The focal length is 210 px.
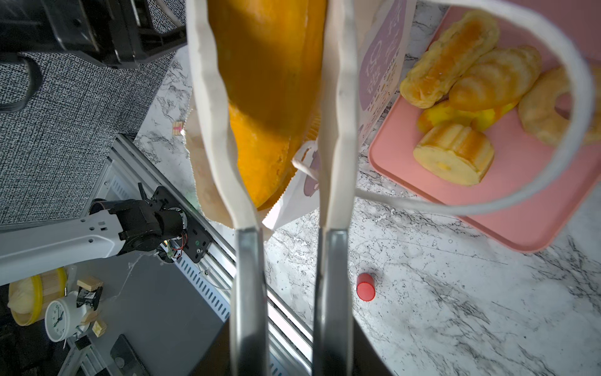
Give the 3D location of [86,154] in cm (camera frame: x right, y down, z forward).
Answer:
(-55.2, -6.6, 56.5)

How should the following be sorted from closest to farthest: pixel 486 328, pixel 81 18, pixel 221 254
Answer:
1. pixel 81 18
2. pixel 486 328
3. pixel 221 254

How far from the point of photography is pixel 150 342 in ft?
1.722

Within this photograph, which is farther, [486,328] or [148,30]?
[486,328]

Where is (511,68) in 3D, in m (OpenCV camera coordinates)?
(0.265, -0.126, 0.253)

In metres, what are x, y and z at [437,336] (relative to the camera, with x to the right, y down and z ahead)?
(0.232, 0.232, 0.334)

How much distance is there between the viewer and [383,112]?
36.9 cm

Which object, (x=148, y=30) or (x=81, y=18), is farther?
(x=148, y=30)

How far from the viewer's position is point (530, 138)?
0.994 ft

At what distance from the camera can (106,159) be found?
609mm

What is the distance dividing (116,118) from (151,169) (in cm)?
17.6

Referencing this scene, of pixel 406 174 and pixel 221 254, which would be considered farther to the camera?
pixel 221 254

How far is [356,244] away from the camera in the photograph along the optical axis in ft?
1.244

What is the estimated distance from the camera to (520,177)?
1.002ft

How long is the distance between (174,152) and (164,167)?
0.151 ft

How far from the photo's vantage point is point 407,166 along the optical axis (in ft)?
1.159

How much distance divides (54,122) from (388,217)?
2.433 ft

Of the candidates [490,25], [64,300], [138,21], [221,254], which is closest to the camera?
[138,21]

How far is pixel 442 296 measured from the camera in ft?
1.096

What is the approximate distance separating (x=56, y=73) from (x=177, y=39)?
51.2 centimetres

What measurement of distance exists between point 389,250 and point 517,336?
195mm

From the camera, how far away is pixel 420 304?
34.3cm

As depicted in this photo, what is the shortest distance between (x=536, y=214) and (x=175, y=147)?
2.267ft
